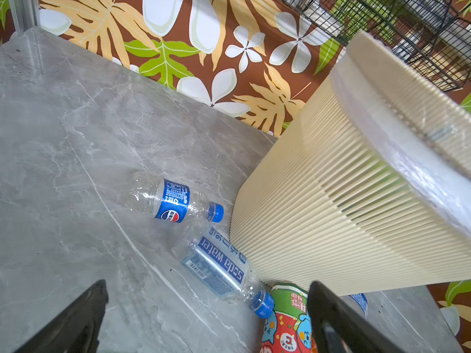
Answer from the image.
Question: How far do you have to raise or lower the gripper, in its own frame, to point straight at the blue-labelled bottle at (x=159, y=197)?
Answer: 6.3 cm down

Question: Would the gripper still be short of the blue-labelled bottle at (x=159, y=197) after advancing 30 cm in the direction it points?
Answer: no

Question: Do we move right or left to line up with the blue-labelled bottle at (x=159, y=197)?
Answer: left

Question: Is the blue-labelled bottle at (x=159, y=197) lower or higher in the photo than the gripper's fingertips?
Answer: higher

